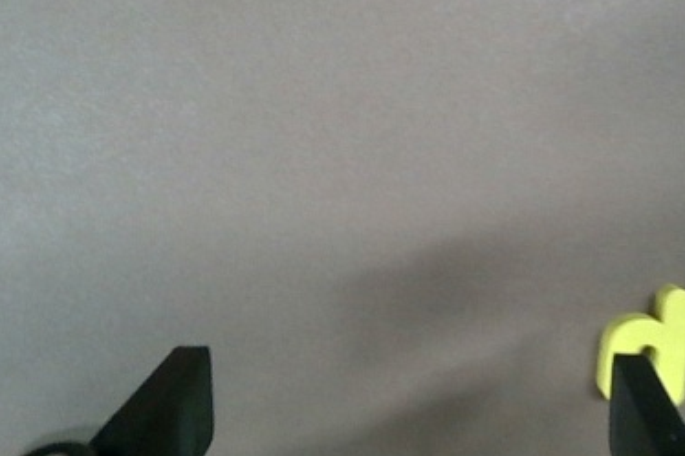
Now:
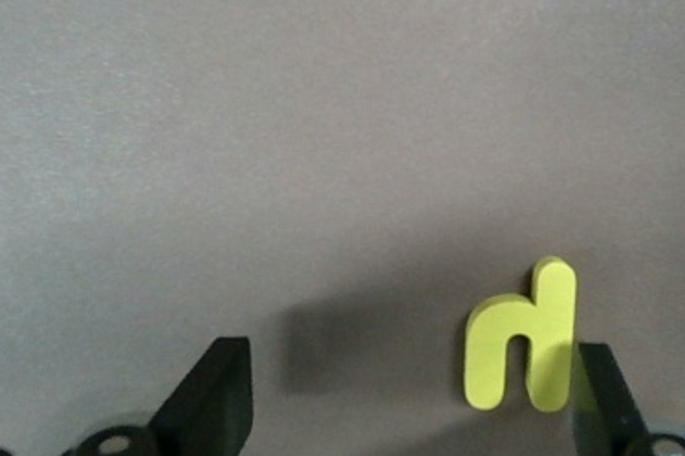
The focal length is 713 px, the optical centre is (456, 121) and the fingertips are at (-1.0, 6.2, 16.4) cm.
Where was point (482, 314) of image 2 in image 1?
[621, 328]
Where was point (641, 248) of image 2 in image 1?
out of view
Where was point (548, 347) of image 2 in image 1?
[671, 356]
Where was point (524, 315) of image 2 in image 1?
[653, 331]
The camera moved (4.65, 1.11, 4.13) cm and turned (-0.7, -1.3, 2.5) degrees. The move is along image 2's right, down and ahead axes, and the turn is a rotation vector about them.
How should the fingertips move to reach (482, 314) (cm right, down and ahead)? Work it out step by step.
Same point in image 1: (621, 328)
Lens distortion: small
Corrected for the turn = (621, 328) rotated by (0.7, 1.3, -2.5) degrees = (646, 312)
Disparity in x = 646 - 482 = 164 px
Pixels from centre = 646 - 456 = 190 px
Depth = (focal length * move right - pixels from centre * move ahead) / disparity = (713 * 4.65 - 190 * 4.13) / 164 = (3315.45 - 784.7) / 164 = 2530.75 / 164 = 15.4 cm
Right of the camera = (x - centre x) * depth / focal length = (482 - 456) * 15.4 / 713 = 0.6 cm
Down from the camera = (y - centre y) * depth / focal length = (314 - 121) * 15.4 / 713 = 4.2 cm
Offset = (right, down, depth) - fingertips = (0.6, 4.2, 15.4) - (-1.0, 6.2, 16.4) = (1.6, -2.0, -1.0) cm
Between the fingers? no
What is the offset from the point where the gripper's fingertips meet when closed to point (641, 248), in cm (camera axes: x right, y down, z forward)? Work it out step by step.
Same point in image 1: out of view, so can't triangulate
Depth by eye ~ 16.0 cm
Right of the camera = (x - centre x) * depth / focal length = (641 - 456) * 16.0 / 713 = 4.2 cm
Down from the camera = (y - centre y) * depth / focal length = (248 - 121) * 16.0 / 713 = 2.8 cm
Offset = (right, down, depth) - fingertips = (4.2, 2.8, 16.0) - (-1.0, 6.2, 16.4) = (5.2, -3.4, -0.4) cm
Between the fingers? no
